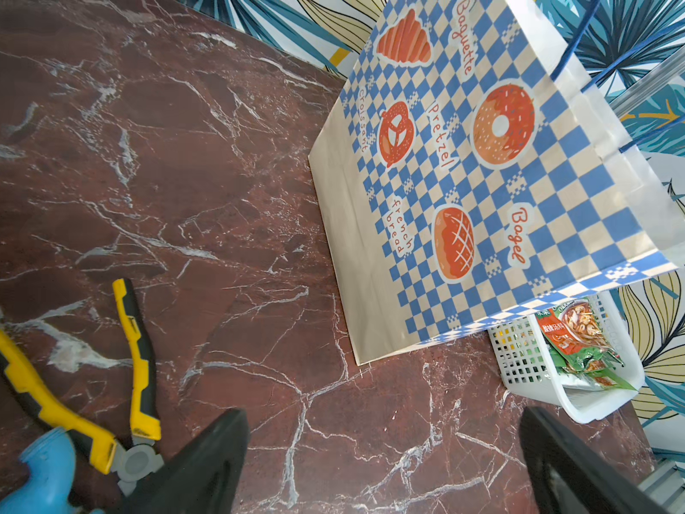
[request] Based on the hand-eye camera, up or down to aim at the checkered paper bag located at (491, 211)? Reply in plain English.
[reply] For pointing at the checkered paper bag located at (491, 211), the required shift in the wrist image is up.
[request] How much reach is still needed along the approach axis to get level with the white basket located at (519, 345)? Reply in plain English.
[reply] The axial distance from the jaws to the white basket located at (519, 345) is 241 mm.
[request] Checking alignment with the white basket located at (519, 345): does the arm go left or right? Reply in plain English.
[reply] Relative to the end effector, the white basket located at (519, 345) falls on the right.
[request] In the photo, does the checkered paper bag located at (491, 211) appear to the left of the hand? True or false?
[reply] false
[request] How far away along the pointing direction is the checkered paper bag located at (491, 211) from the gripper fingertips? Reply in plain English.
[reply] The axial distance from the jaws to the checkered paper bag located at (491, 211) is 120 mm.
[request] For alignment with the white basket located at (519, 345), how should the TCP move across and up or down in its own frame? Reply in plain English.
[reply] Aligning the claw with the white basket located at (519, 345) in the end effector's frame takes 189 mm right and 195 mm down.
